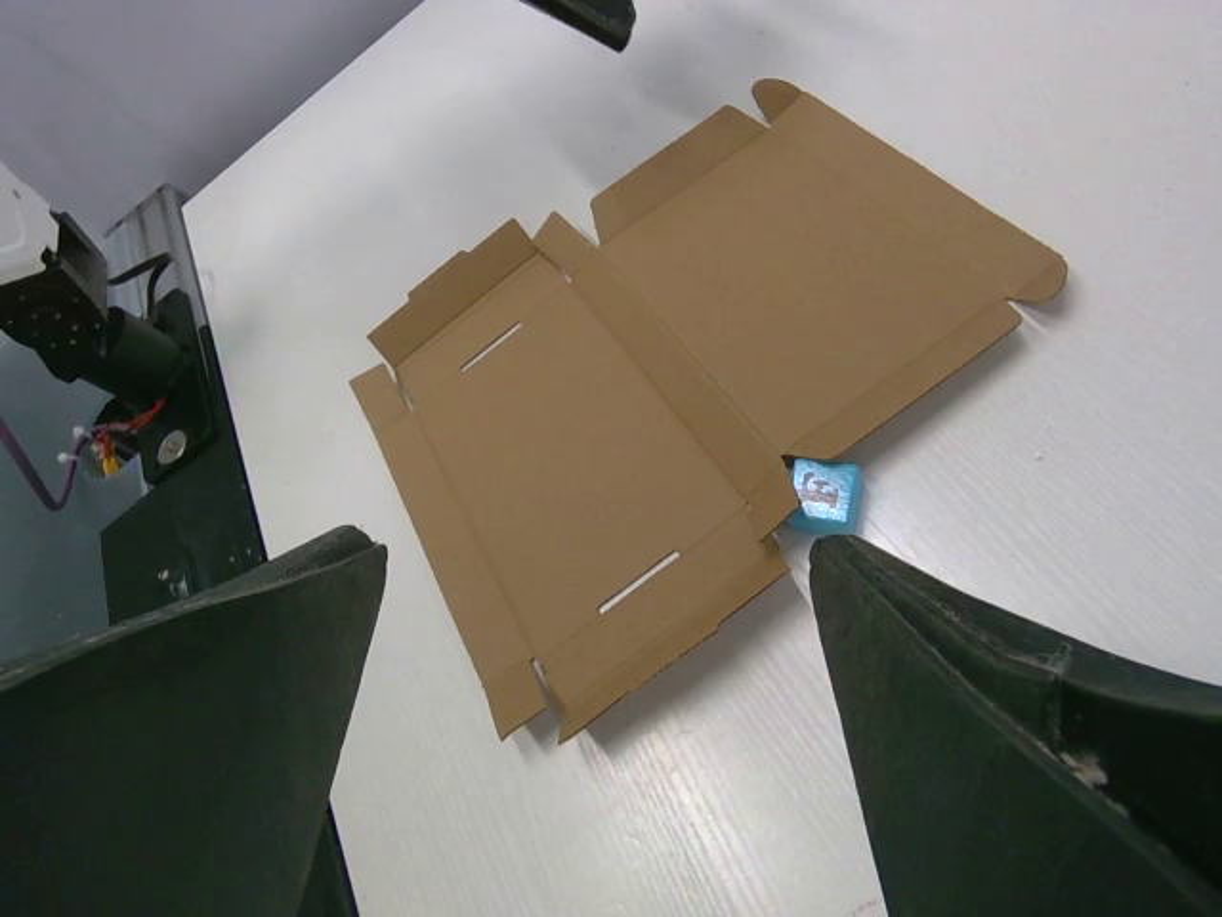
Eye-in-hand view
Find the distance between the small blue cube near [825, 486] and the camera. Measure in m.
0.333 m, roughly.
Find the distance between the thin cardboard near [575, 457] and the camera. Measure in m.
0.417 m, roughly.
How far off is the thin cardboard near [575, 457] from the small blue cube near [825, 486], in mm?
Approximately 143 mm.
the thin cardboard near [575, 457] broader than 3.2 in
yes
